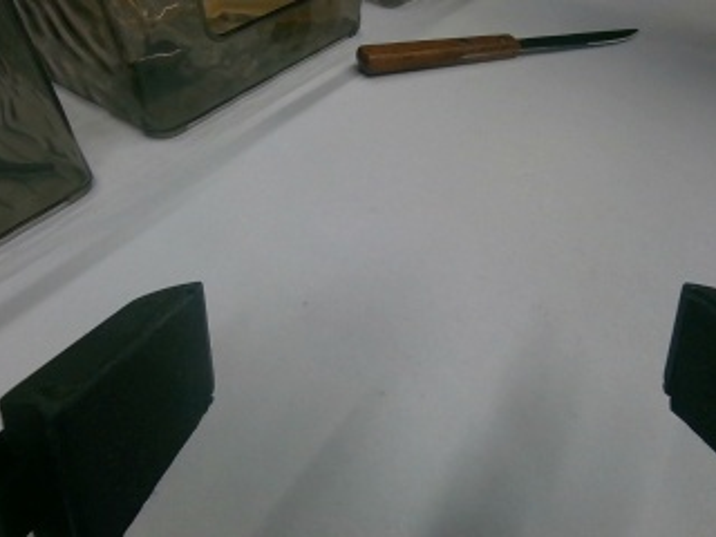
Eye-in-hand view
Range to the point at 327,146? Use a full sentence.
The point at 327,146 is at a depth of 0.218 m.
How far does the point at 36,231 lie from the point of view of this shot? Use a full sentence.
The camera sees the point at 36,231 at a depth of 0.179 m.
how far is the point at 658,453 from the point at 388,466 in real life
Use a full sentence.
The vector from the point at 388,466 to the point at 658,453 has a length of 0.079 m.
The point at 560,184 or the point at 388,466, farther from camera? Use a full sentence.
Comparing how far the point at 560,184 and the point at 388,466 are from the camera, the farther is the point at 560,184.
